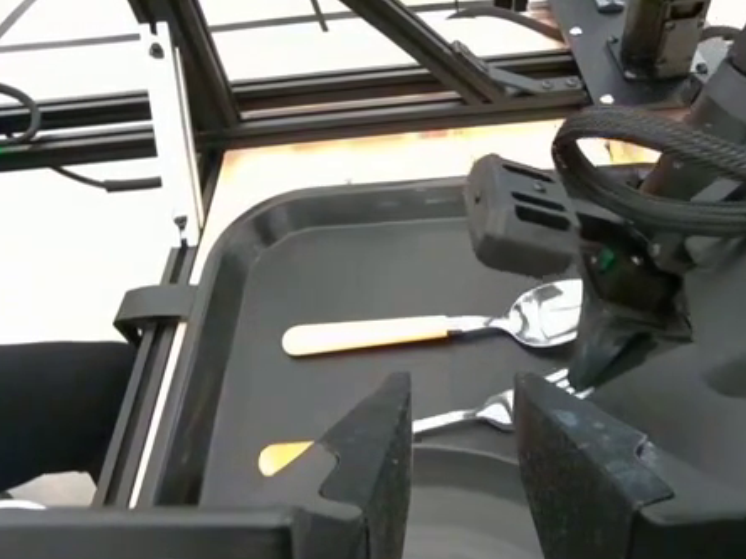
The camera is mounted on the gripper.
<question>how much distance between gripper fingers and the spoon at (540,321)
Give it in centimeters.</question>
<answer>21.5 cm.</answer>
<question>If the hand keeps moving straight where it points, how far until the fingertips are level with the fork at (494,412) (centimeters)?</question>
<answer>15.1 cm.</answer>
<question>Estimate the left/right move needed to align the gripper with the round black plate at (472,549). Give it in centimeters.</question>
<answer>1.4 cm right.</answer>
<question>Looking at this frame, should the TCP go left to align with the fork at (494,412)? Write 1 for yes and 0 for no.</question>
<answer>0</answer>
<question>Distance the end effector must still advance to come level with the round black plate at (472,549) (centimeters)?</question>
<answer>9.1 cm.</answer>
